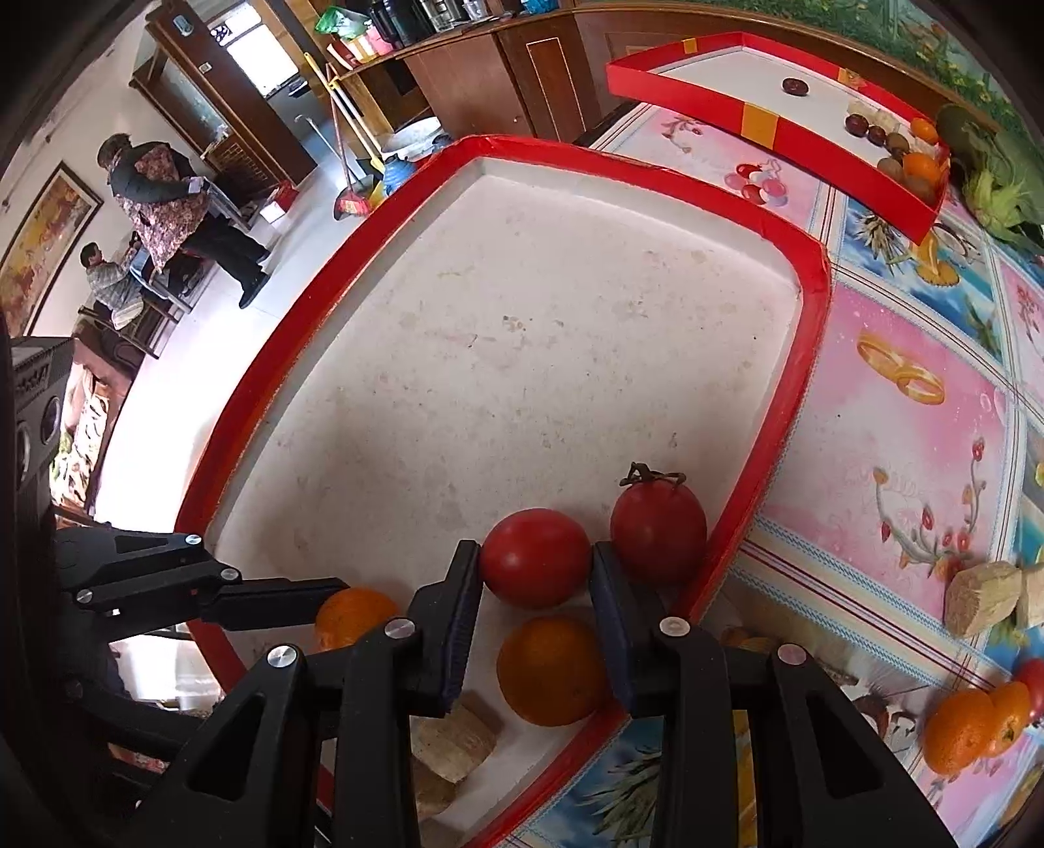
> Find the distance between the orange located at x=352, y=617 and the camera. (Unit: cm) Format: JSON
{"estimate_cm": 11.3}
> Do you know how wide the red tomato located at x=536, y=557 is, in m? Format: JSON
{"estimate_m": 0.031}
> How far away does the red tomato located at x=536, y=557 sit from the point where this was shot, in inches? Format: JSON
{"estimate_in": 4.1}
